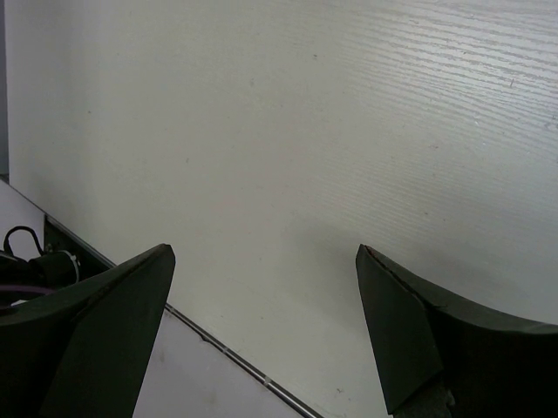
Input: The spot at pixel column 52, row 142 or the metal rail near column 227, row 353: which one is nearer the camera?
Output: The metal rail near column 227, row 353
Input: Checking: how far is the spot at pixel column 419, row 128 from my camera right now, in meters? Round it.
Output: 0.26 meters
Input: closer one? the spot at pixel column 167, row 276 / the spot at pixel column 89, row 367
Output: The spot at pixel column 89, row 367
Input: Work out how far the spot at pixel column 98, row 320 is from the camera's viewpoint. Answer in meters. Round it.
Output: 0.09 meters
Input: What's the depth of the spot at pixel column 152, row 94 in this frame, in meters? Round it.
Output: 0.41 meters
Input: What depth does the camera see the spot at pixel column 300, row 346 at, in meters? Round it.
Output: 0.36 meters
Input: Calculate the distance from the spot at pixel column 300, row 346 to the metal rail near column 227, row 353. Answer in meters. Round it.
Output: 0.11 meters
